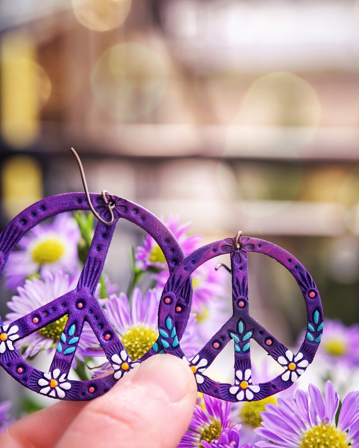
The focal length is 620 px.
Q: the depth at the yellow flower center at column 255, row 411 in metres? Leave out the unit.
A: 0.188
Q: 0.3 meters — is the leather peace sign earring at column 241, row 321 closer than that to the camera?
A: yes
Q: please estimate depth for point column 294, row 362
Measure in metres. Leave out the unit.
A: 0.165
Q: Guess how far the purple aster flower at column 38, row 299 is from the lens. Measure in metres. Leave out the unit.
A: 0.180
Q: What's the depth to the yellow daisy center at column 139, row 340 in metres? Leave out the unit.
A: 0.177
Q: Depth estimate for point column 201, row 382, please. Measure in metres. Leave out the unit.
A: 0.165
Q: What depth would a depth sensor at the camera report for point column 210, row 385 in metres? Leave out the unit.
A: 0.165
